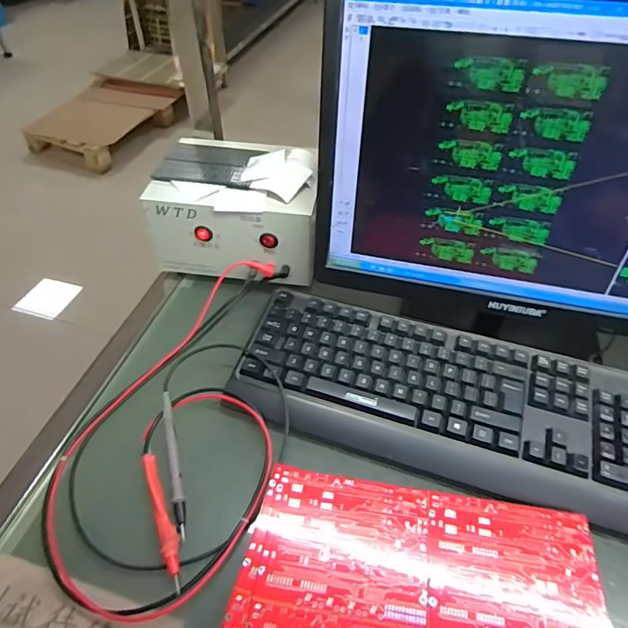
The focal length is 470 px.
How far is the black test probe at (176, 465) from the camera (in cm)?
44.2
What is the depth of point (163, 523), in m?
0.406
